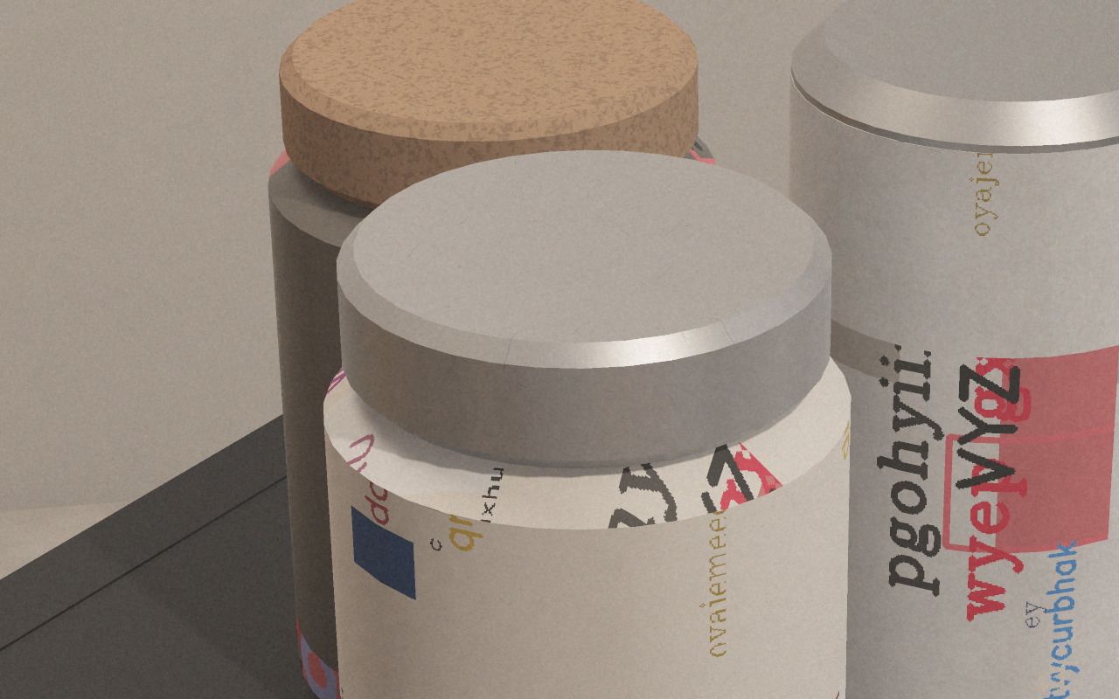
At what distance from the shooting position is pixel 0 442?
2910 mm

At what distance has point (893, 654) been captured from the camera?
43.8 cm

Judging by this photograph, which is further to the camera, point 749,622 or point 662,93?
point 662,93

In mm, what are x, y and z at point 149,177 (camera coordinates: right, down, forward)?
(-341, -143, 2821)

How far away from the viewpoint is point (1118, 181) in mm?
406

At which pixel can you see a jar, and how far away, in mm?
[588, 438], 359 mm

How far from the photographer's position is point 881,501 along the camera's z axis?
0.43 m

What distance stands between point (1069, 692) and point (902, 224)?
0.07 m

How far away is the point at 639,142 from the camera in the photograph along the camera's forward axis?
47.9 cm

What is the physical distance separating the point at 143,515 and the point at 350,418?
0.22m

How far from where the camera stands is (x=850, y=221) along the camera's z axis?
1.366ft

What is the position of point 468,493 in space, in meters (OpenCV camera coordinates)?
(-0.010, 0.015, 0.365)

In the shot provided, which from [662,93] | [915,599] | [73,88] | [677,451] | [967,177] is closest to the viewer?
[677,451]

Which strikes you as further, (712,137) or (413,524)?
(712,137)

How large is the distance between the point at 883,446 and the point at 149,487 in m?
2.56

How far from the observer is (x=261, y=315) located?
2.89 meters

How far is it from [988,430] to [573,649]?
0.08 meters

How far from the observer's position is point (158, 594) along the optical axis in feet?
1.86
